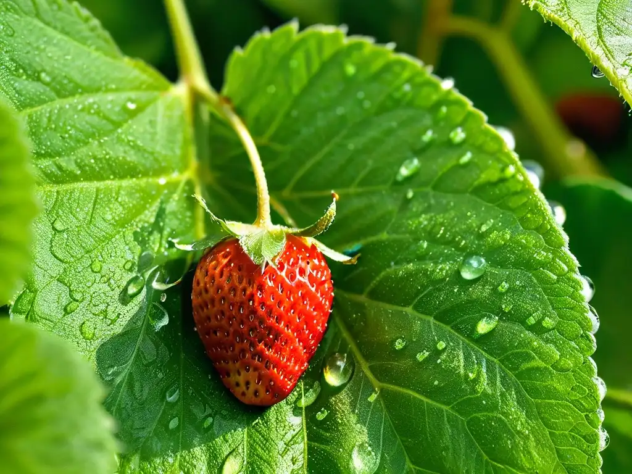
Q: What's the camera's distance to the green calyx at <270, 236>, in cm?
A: 17.8 centimetres
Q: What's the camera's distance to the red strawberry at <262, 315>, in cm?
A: 17.3 centimetres
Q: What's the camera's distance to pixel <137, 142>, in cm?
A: 19.6 centimetres
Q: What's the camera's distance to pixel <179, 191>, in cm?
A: 20.0 centimetres
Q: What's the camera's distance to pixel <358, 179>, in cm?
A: 19.7 centimetres
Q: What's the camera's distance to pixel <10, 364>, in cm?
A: 13.8 centimetres
